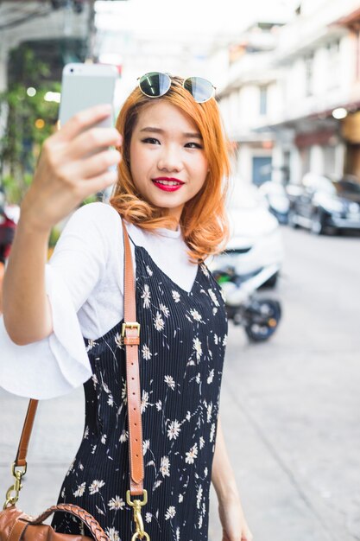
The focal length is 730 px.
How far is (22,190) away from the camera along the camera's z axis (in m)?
11.1

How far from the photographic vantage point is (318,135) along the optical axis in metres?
32.3

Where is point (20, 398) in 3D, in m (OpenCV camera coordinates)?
(-1.11, 0.89, 5.08)

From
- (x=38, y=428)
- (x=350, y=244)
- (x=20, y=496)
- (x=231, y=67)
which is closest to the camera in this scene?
(x=20, y=496)

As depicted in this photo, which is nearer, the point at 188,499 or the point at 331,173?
the point at 188,499

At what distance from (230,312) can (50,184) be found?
582cm

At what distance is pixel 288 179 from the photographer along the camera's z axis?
38.2 metres

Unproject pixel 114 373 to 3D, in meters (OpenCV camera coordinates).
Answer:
(-0.13, 0.20, 1.42)

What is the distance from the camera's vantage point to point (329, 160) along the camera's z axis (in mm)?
31875

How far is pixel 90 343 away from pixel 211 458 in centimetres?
49

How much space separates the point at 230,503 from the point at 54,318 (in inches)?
34.7

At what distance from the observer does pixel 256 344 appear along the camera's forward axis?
23.2ft

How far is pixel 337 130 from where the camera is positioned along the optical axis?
29484 millimetres

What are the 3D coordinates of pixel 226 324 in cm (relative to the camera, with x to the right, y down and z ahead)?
(11, 13, 173)

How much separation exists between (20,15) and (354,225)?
9.64m

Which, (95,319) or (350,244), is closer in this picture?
(95,319)

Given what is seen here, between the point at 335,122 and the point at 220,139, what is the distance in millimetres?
29000

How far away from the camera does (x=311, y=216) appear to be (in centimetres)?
1986

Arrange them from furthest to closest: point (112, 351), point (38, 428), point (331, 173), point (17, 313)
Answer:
point (331, 173) → point (38, 428) → point (112, 351) → point (17, 313)

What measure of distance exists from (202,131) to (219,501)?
93 centimetres

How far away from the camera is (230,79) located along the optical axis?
49031 millimetres

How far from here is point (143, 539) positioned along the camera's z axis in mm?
1454
